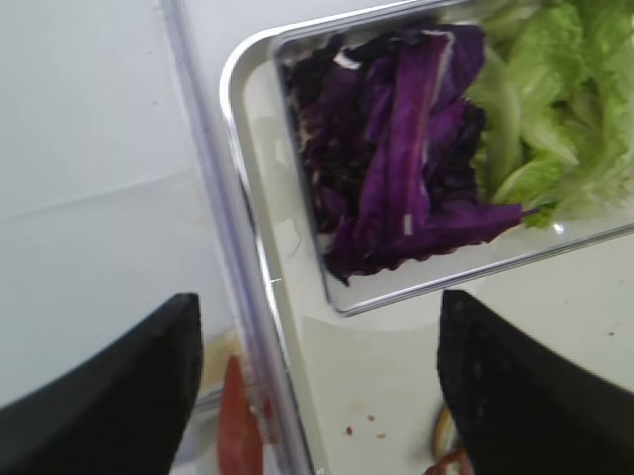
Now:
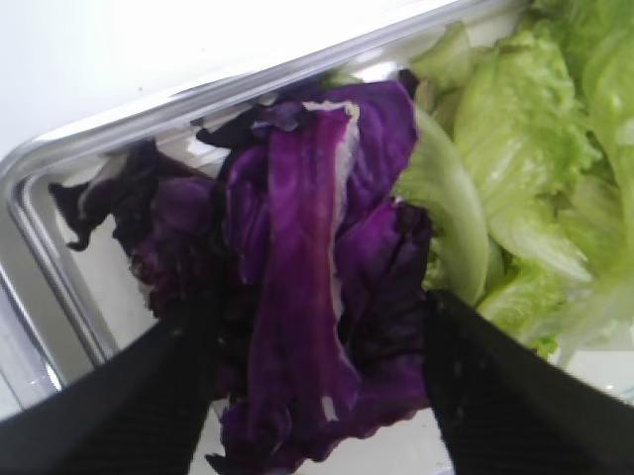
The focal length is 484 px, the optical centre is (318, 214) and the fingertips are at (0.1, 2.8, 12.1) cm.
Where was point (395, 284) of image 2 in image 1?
[458, 152]
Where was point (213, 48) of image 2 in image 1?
out of view
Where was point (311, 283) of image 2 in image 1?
[413, 136]
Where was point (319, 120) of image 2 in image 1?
[431, 39]
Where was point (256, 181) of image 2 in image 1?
[383, 76]
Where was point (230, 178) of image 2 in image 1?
[369, 72]
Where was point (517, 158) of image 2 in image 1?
[544, 78]
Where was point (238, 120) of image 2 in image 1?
[378, 39]
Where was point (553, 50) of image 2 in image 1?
[573, 9]
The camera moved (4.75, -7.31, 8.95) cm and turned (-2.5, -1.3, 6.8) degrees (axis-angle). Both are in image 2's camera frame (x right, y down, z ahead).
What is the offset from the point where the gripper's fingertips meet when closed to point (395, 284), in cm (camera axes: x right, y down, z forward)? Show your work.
In image 1: (458, 152)
Lens distortion: small
Without the rotation = (458, 152) rotated by (2.5, 1.3, -6.8) degrees = (461, 113)
Parallax in y = 113 - 284 = -171 px
Pixels from centre = 113 - 214 = -101 px
Depth = (focal length * move down - pixels from centre * move ahead) / parallax = (484 * (-7.31) - (-101) * 8.95) / (-171) = (-3538.04 - (-903.95)) / (-171) = -2634.09 / (-171) = 15.4 cm
Right of the camera = (x - centre x) * depth / focal length = (395 - 318) * 15.4 / 484 = 2.4 cm
Down from the camera = (y - centre y) * depth / focal length = (284 - 214) * 15.4 / 484 = 2.2 cm
From the fingertips = (right, down, depth) - fingertips = (2.4, 2.2, 15.4) - (0.1, 2.8, 12.1) = (2.3, -0.6, 3.3) cm
Between the fingers? no
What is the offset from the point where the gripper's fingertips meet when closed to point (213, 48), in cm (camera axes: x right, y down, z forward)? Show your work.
In image 1: out of view, so can't triangulate
Depth by eye ≈ 15.9 cm
Right of the camera = (x - centre x) * depth / focal length = (213 - 318) * 15.9 / 484 = -3.4 cm
Down from the camera = (y - centre y) * depth / focal length = (48 - 214) * 15.9 / 484 = -5.5 cm
From the fingertips = (right, down, depth) - fingertips = (-3.4, -5.5, 15.9) - (0.1, 2.8, 12.1) = (-3.5, -8.3, 3.8) cm
Between the fingers? no
